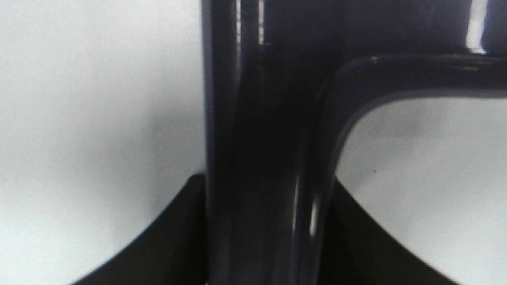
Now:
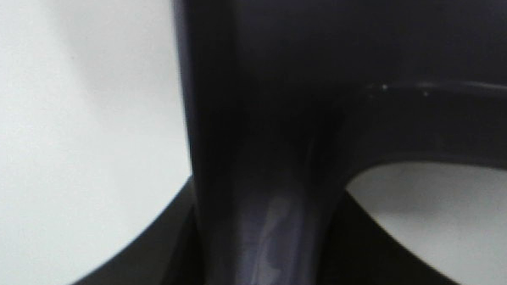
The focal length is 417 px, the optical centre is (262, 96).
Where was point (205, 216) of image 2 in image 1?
on the gripper
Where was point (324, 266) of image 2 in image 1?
on the gripper
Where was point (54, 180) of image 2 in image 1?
out of view
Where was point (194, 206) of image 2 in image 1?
on the gripper
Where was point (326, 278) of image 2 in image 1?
on the gripper
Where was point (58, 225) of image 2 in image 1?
out of view
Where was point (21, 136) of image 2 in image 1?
out of view
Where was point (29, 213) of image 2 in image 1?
out of view
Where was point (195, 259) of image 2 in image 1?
on the gripper
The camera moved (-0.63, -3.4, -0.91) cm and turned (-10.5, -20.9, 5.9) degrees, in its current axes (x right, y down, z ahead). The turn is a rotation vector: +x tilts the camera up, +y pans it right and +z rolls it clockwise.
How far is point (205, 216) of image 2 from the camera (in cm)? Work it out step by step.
Same point in image 1: it moves with the camera, so can't triangulate
Estimated depth ≈ 10.6 cm
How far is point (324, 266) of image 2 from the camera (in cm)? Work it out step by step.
Same point in image 1: it moves with the camera, so can't triangulate
Estimated depth ≈ 10.3 cm
